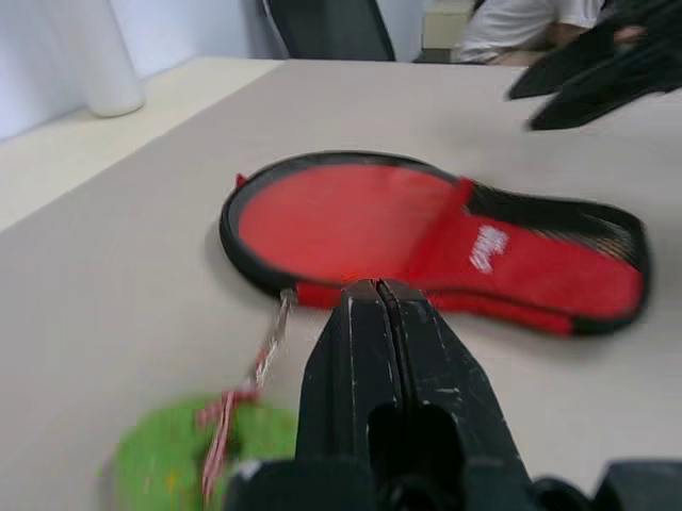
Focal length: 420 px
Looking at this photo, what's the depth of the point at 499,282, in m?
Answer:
In this image, the depth of the point at 499,282 is roughly 0.227 m.
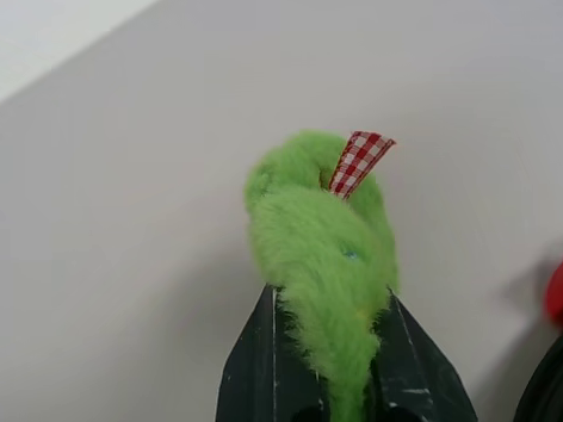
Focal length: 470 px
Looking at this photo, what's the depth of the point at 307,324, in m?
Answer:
In this image, the depth of the point at 307,324 is roughly 0.067 m.
